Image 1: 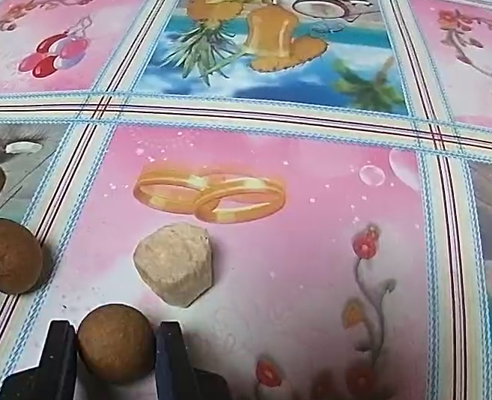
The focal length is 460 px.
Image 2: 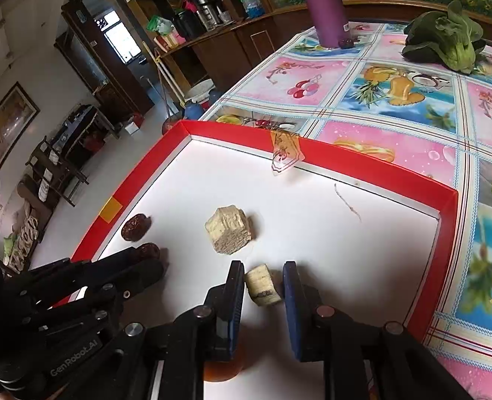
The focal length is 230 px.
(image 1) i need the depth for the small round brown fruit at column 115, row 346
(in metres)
0.104 meters
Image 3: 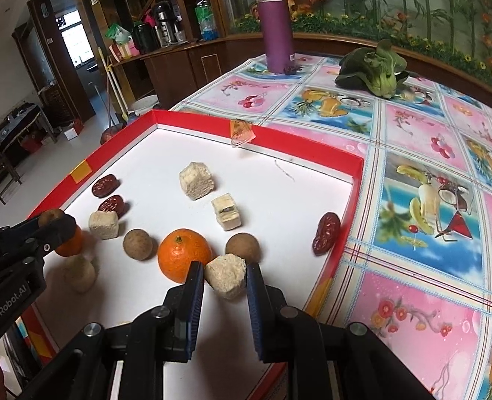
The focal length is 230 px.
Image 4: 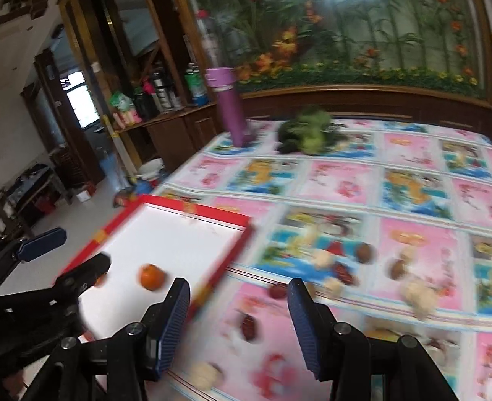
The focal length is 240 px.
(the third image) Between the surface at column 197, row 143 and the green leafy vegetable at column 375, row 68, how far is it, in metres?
0.293 meters
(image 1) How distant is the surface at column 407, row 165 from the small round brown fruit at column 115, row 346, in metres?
0.121 meters
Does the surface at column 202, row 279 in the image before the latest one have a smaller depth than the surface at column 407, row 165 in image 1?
yes
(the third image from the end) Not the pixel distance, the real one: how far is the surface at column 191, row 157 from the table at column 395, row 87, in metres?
0.232 meters
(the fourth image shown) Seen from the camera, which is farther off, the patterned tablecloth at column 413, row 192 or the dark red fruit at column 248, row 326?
the patterned tablecloth
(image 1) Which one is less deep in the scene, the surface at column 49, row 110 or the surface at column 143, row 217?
the surface at column 143, row 217
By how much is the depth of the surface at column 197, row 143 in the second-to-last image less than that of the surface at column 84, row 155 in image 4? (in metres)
2.701 meters
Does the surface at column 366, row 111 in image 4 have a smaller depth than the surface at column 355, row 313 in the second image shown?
no
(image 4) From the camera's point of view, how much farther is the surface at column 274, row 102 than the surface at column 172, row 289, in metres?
1.174 meters
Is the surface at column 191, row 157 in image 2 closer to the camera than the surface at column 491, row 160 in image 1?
no
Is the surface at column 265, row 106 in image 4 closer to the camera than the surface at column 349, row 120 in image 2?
no
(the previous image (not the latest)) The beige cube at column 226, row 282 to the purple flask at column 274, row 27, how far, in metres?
0.442 meters
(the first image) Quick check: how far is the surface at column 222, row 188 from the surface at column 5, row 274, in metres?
0.077 meters
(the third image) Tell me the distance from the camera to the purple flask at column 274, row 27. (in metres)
0.344 meters
